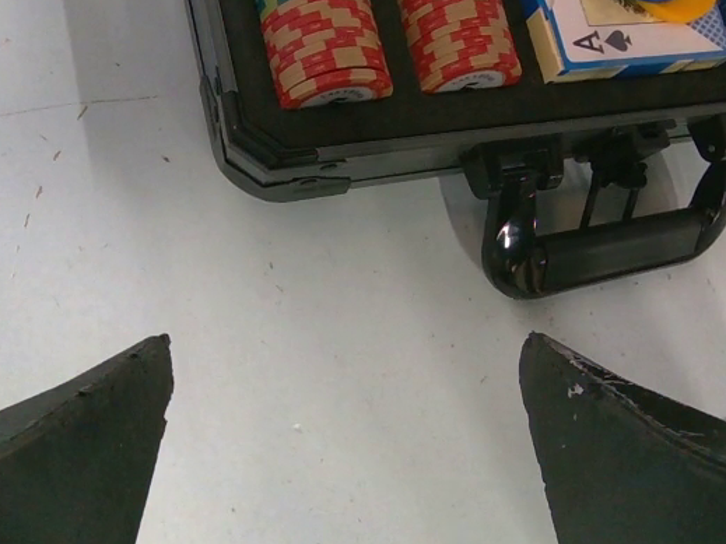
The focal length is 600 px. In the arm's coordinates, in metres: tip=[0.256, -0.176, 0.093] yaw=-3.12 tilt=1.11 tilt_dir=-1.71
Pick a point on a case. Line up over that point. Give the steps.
Case: pixel (500, 134)
Spot straight below the gripper: (278, 373)
Offset right in the image ≈ 0.070 m
Offset up in the image ≈ 0.083 m
Image right, in the arm's axes = (cos(yaw), sin(yaw)) = (cos(-3.12), sin(-3.12)) = (-1.000, -0.022)
Image up, in the arm's axes = (-sin(yaw), cos(yaw)) = (0.022, -1.000)
Move = offset right × image right + offset up × image up = 0.070 × (-1.000, -0.022) + 0.083 × (0.022, -1.000) = (-0.068, -0.085) m
Goal = tip + move = (0.256, -0.176) + (-0.068, -0.085) = (0.188, -0.261) m
Length of the move = √((-0.068)² + (-0.085)²) = 0.109 m
Lined up before the move (within 0.02 m)? 0.109 ≥ 0.02, so no
